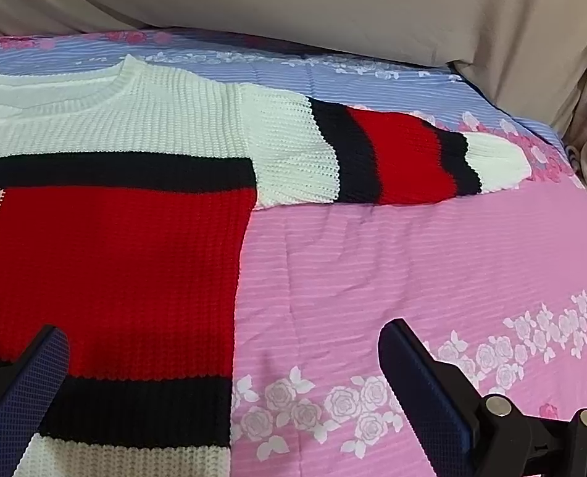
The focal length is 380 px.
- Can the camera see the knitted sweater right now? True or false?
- true
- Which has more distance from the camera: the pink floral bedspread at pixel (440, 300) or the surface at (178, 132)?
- The surface at (178, 132), it's more distant.
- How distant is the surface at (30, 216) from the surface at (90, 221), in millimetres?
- Roughly 58 millimetres.
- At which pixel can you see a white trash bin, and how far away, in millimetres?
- I don't see the white trash bin anywhere in the frame.
